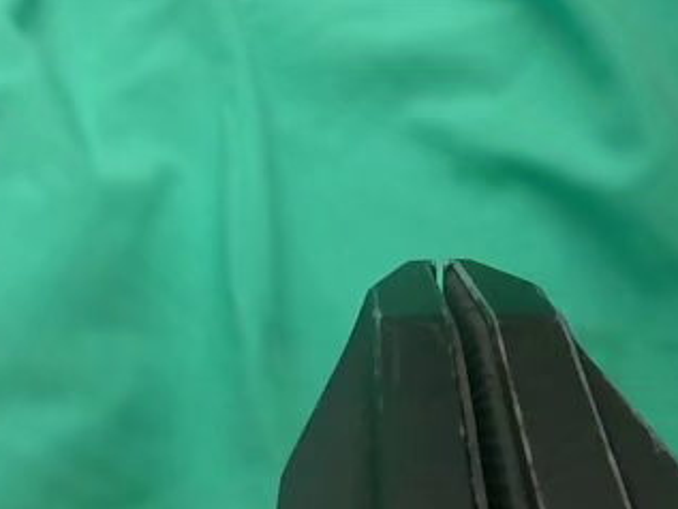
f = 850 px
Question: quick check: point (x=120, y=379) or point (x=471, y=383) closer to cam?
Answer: Point (x=471, y=383).

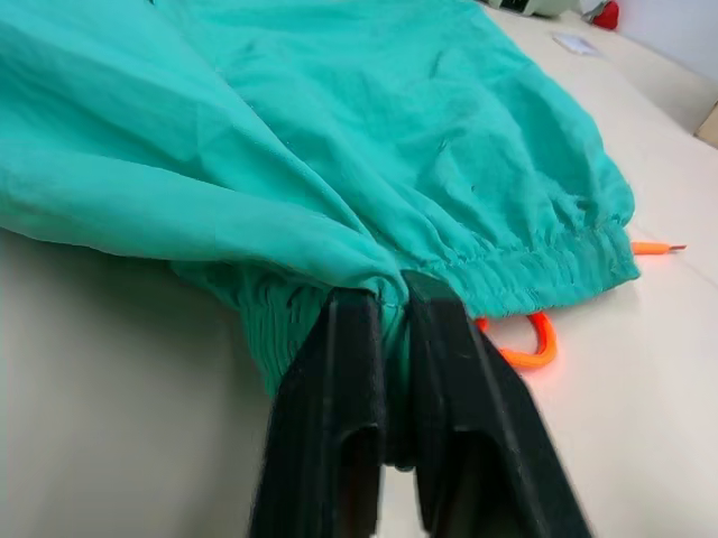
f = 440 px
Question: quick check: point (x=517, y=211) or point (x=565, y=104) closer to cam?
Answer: Point (x=517, y=211).

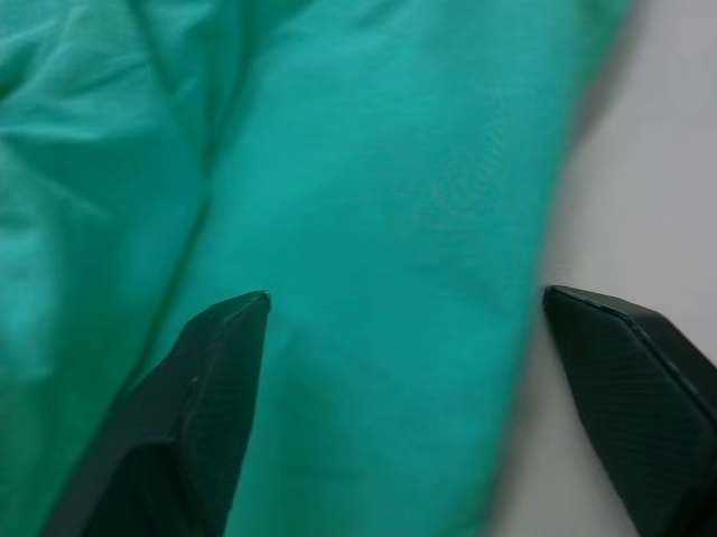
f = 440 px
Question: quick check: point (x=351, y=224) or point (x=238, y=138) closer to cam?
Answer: Point (x=351, y=224).

